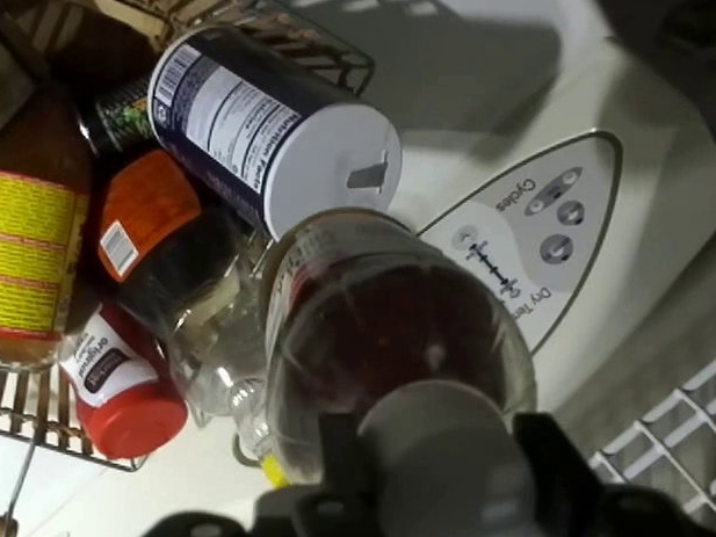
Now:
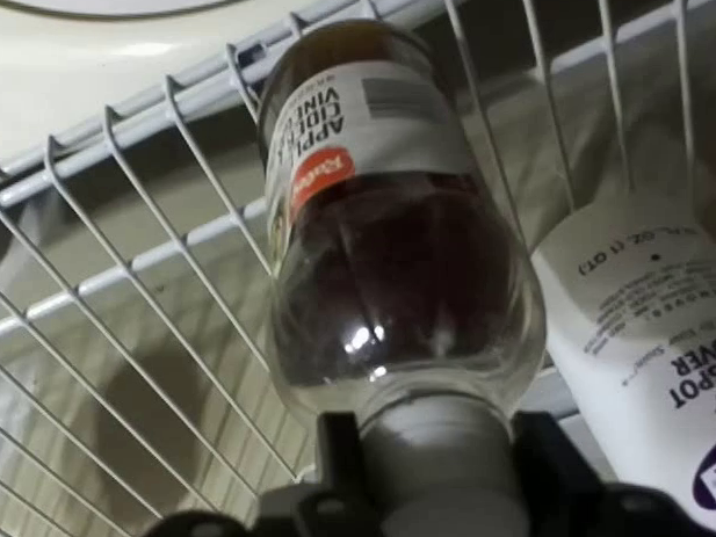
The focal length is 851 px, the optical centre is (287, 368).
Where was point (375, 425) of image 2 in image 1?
moved
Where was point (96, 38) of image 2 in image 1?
hidden
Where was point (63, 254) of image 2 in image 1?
out of view
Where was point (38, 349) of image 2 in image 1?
out of view
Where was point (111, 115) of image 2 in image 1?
out of view
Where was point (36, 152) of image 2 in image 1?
out of view
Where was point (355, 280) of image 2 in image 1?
moved
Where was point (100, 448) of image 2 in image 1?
out of view
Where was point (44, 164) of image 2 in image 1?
out of view
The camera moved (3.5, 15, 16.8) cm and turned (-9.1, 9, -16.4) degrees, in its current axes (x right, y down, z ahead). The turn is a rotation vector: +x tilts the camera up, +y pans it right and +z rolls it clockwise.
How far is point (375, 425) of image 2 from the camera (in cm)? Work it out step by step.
Match in image 1: it moved, so can't triangulate
Depth by eye ≈ 15.8 cm
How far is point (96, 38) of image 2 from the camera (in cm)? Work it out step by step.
Match in image 1: hidden, so can't triangulate
Depth by eye ≈ 44.9 cm
